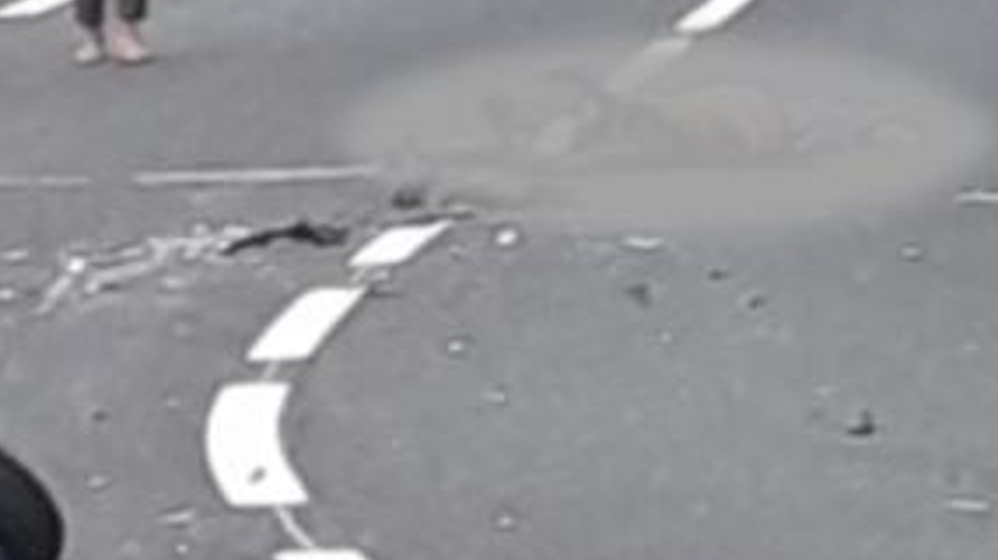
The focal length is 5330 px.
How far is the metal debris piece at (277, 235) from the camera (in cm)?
1518.8
